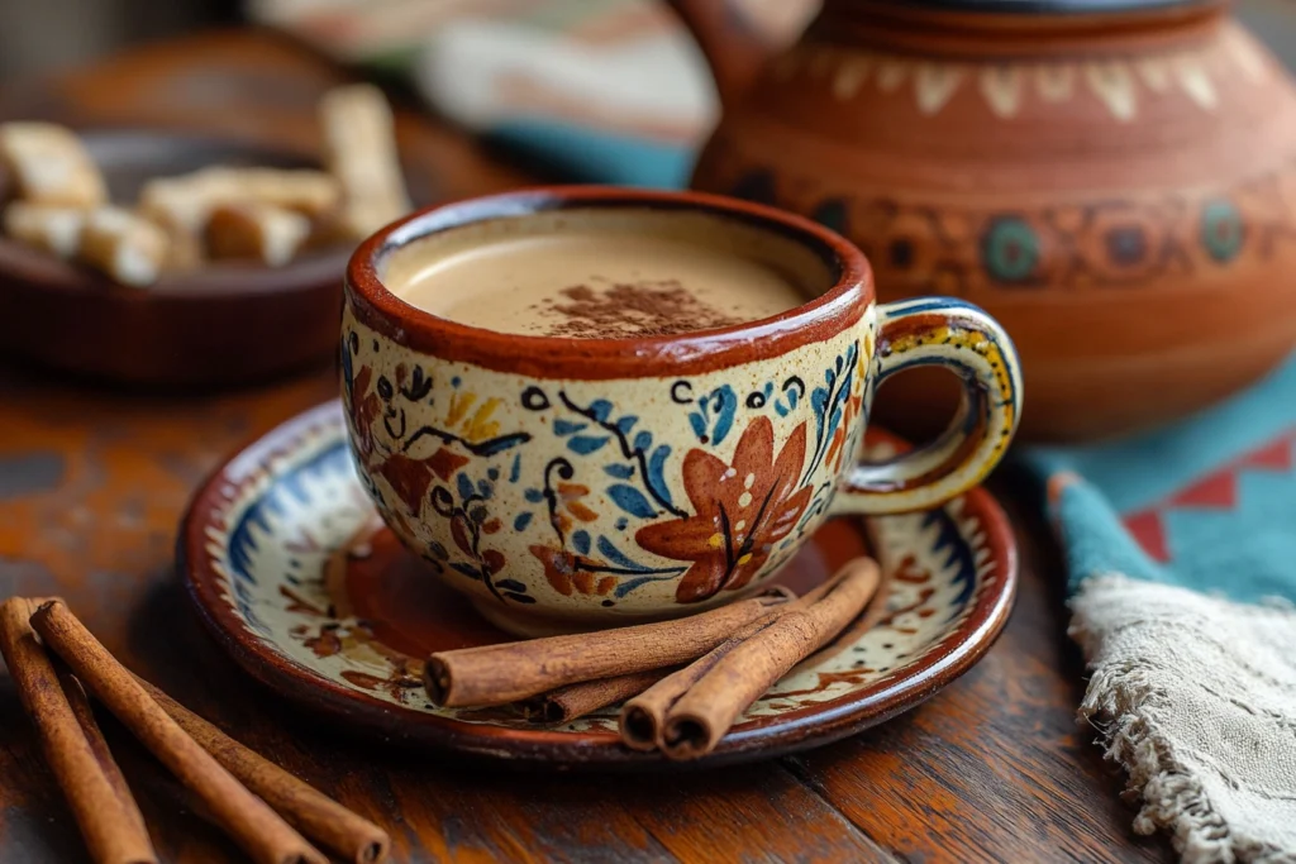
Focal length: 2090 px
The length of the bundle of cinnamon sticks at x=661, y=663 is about 0.076 m.
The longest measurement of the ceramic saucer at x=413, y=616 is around 0.157 m.
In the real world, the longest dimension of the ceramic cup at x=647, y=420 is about 0.119 m.
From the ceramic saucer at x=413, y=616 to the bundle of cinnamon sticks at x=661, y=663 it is 0.062 m.
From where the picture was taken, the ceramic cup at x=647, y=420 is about 0.358 m away.
